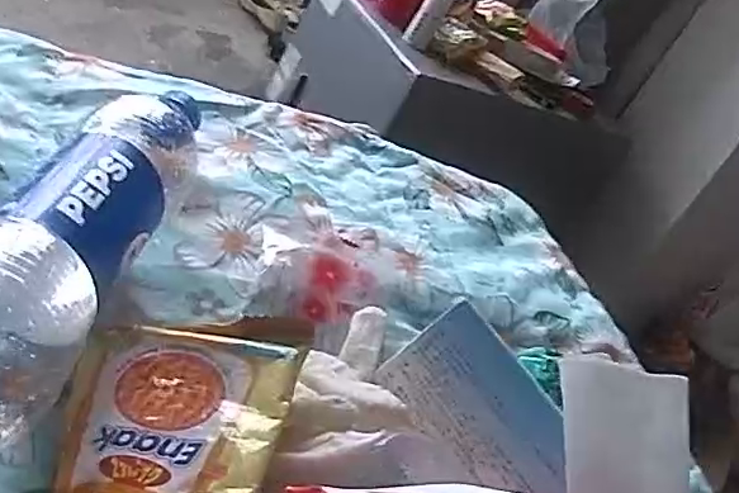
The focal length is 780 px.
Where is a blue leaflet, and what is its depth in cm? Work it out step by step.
Position in the image: (467, 403)
Opposite edges: (454, 461), (539, 387)
Span in the image = sqrt((539 - 454)**2 + (461 - 387)**2) = 113 px
Real span ~ 5.0 cm
Depth = focal length * real span / span in the image = 780 * 5.0 / 113 = 34.5 cm
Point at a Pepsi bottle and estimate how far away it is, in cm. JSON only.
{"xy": [47, 262], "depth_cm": 25.9}
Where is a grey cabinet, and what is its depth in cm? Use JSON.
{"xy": [417, 86], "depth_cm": 110.0}
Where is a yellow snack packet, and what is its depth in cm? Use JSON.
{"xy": [174, 435], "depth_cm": 26.9}
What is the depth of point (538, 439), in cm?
33.5
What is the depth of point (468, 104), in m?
1.166
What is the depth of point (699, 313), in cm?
164.3
